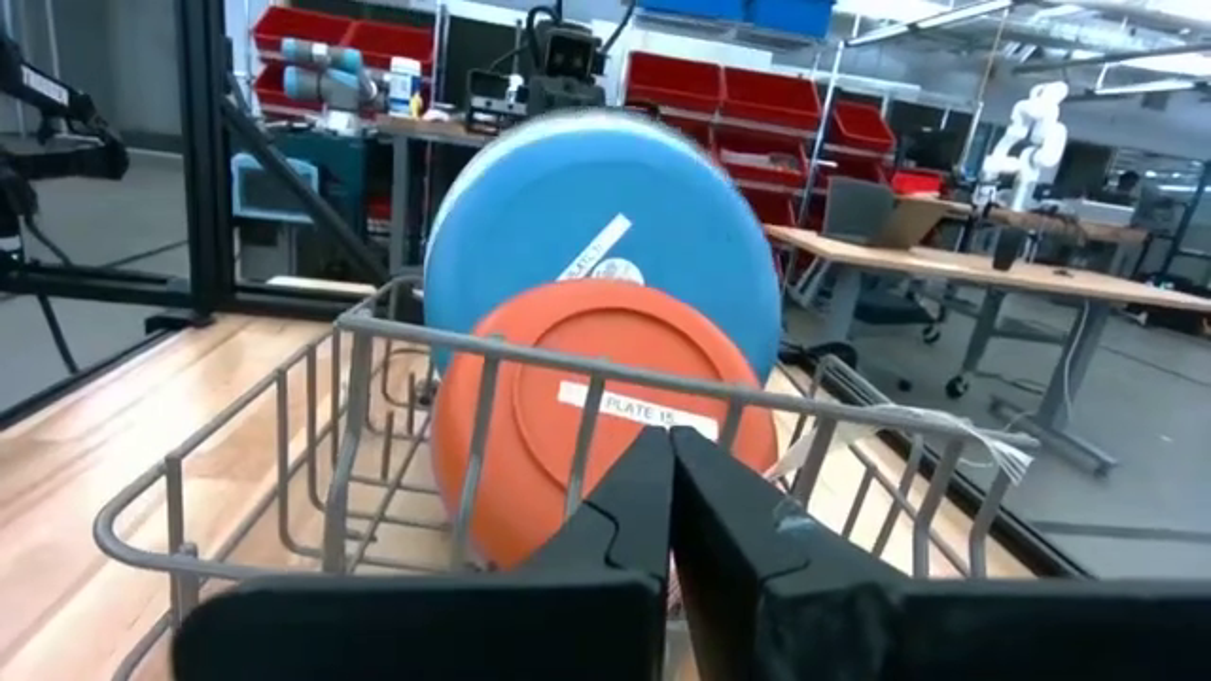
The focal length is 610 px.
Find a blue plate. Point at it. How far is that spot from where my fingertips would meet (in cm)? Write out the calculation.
Where the fingertips would meet: pixel (667, 448), depth: about 10.9 cm
Blue plate: pixel (591, 197), depth: about 43.1 cm
Forward = object depth - fingertip depth = 43.1 - 10.9 = 32.2 cm
Right of the fingertips: about -2.3 cm
Down from the fingertips: about -12.2 cm
Distance = sqrt(forward^2 + right^2 + down^2) = sqrt(32.2^2 + (-2.3)^2 + (-12.2)^2) = 34.5 cm
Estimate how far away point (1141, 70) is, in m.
4.634
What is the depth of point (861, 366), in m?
3.351
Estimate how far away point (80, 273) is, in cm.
70.3
